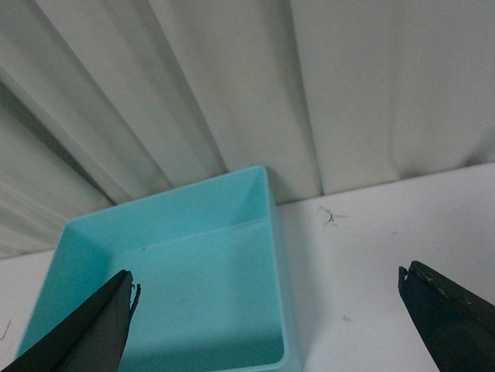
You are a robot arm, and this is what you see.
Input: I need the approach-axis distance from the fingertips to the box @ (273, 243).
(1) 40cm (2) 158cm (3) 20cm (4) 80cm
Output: 3
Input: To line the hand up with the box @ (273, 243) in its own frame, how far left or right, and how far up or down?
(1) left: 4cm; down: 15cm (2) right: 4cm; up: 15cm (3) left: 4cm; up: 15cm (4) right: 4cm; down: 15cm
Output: 4
